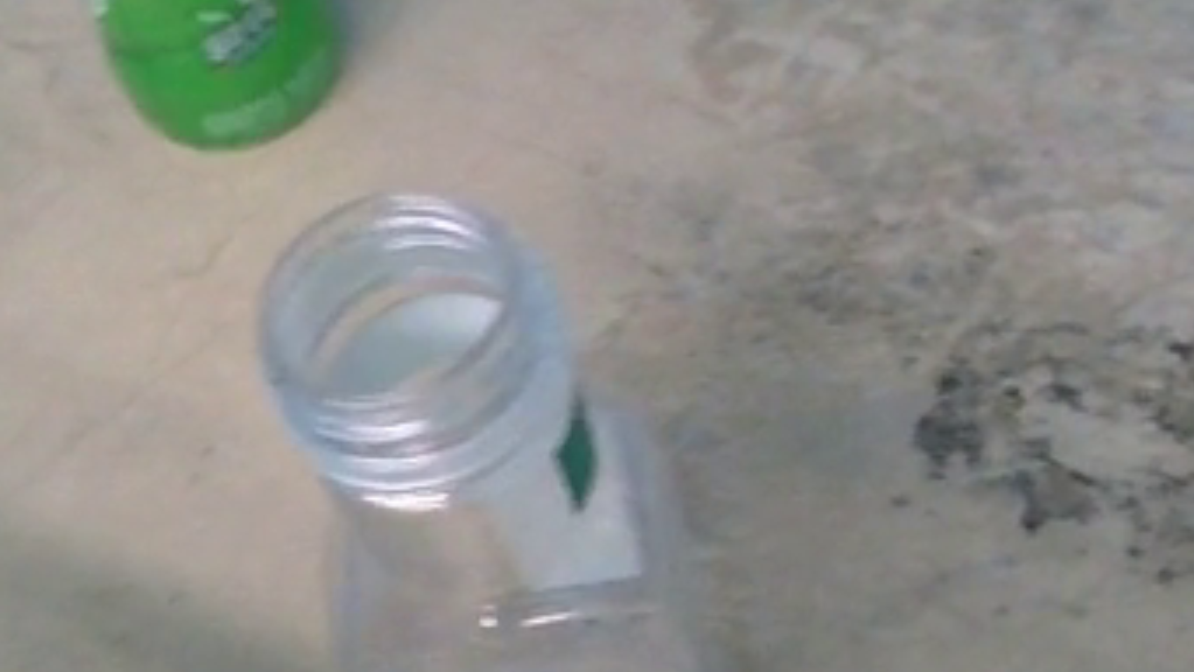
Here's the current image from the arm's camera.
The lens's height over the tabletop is 29.4 centimetres.
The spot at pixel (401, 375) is 14.8 centimetres above the tabletop.
